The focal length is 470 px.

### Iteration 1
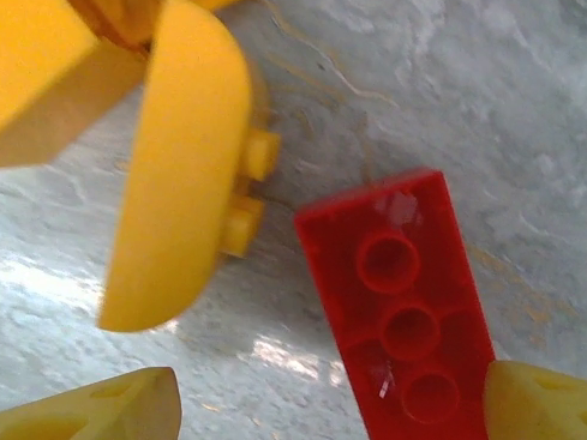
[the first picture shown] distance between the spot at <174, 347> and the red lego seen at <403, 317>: 6.2 cm

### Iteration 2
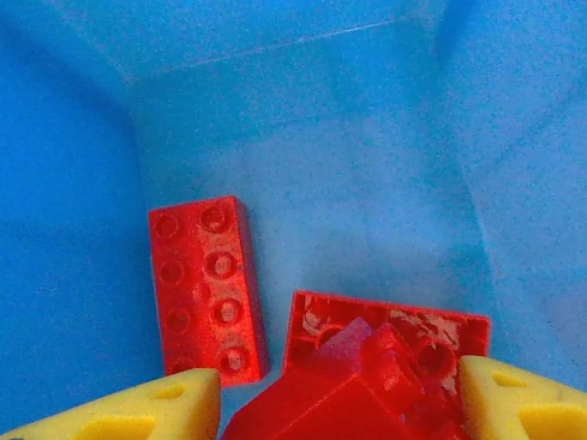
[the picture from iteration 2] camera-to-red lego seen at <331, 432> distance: 7.2 cm
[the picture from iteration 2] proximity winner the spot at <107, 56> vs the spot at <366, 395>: the spot at <366, 395>

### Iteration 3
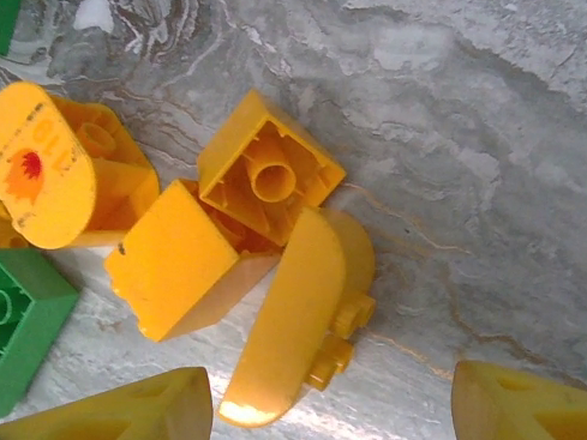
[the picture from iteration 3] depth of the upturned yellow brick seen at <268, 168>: 14.3 cm
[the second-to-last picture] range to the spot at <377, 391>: 7.3 cm
